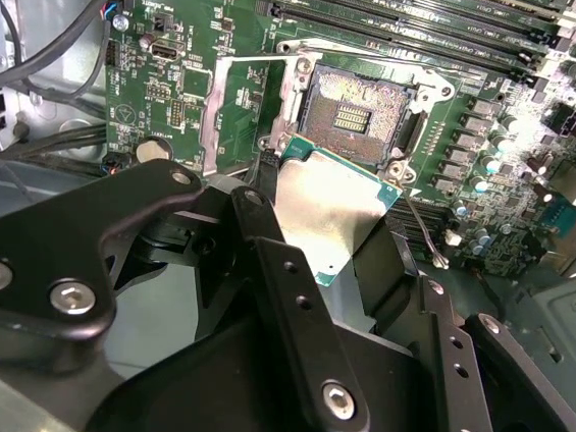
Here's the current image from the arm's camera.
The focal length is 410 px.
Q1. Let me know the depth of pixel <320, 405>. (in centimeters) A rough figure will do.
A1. Pixel <320, 405> sits about 6 centimeters away.

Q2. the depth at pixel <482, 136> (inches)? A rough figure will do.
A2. Around 10 inches.

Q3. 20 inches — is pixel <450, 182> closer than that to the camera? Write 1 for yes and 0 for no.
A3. 1

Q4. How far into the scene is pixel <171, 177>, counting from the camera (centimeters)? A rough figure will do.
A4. That's 11 centimeters.

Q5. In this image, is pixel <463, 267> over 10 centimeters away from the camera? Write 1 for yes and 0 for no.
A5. 1

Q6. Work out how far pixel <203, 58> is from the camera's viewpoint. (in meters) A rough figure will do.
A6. Around 0.22 meters.

